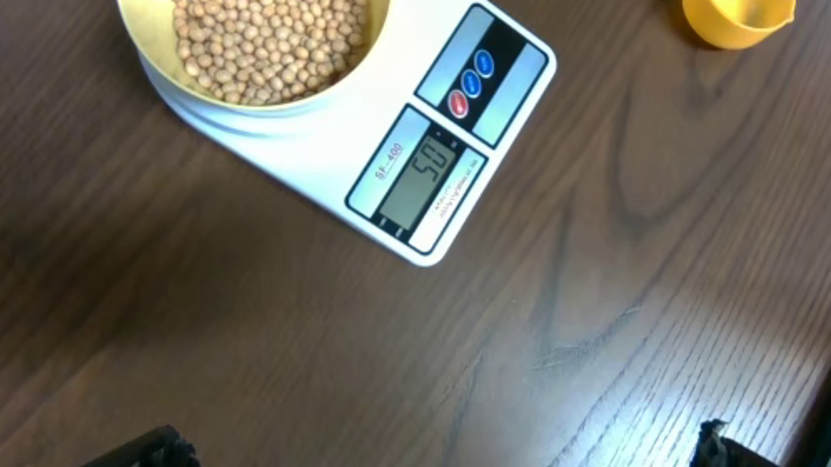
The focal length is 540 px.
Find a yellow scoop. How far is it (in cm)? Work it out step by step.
Pixel: (736, 5)
Edge pixels: (684, 12), (793, 12)
Apparent span = 793 - 684 = 109 px
Physical span ≈ 6.3 cm
Distance = focal length * physical span / apparent span = 540 * 6.3 / 109 = 31.2 cm
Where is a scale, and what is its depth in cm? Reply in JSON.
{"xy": [387, 150], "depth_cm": 29.8}
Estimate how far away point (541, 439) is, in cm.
31.4
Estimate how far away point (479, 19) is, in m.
0.311
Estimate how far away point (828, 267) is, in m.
0.343
